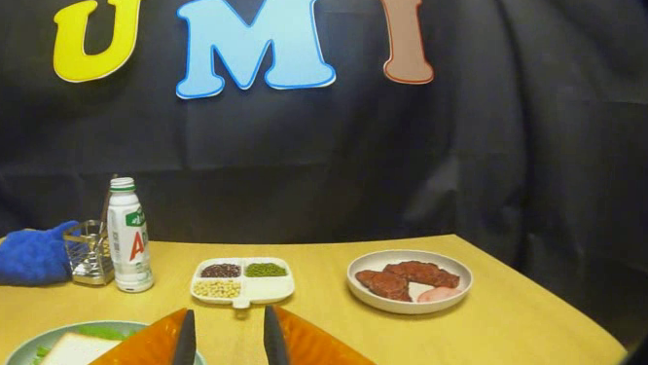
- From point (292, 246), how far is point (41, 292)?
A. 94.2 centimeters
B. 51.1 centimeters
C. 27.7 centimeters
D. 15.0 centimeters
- B
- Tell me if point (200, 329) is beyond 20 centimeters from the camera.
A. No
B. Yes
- B
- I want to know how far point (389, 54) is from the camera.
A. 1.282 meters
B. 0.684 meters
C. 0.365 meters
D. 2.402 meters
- B
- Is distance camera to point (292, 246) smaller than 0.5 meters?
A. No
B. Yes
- A
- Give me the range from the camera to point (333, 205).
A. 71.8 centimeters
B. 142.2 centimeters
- A
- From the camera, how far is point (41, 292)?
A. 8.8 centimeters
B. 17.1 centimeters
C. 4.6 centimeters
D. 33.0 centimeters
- D
